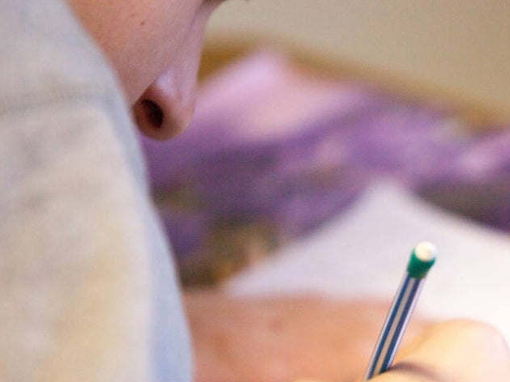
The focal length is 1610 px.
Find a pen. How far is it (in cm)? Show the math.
Position in the image: (401, 308)
Endpoints: (367, 379), (429, 242)
Size in the image = √((429 - 367)² + (379 - 242)²) = 150 px
Physical size ≈ 5.4 cm
Distance = focal length · physical size / size in the image = 1610 · 5.4 / 150 = 58.0 cm
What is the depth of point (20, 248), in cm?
47.0
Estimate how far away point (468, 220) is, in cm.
83.9
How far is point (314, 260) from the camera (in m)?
0.80
